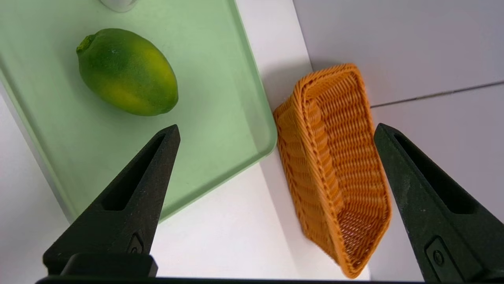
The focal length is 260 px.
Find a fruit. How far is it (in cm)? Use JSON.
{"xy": [125, 68], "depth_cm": 20.0}
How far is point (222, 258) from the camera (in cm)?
31.4
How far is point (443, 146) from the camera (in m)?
0.39
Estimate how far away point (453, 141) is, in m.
0.38
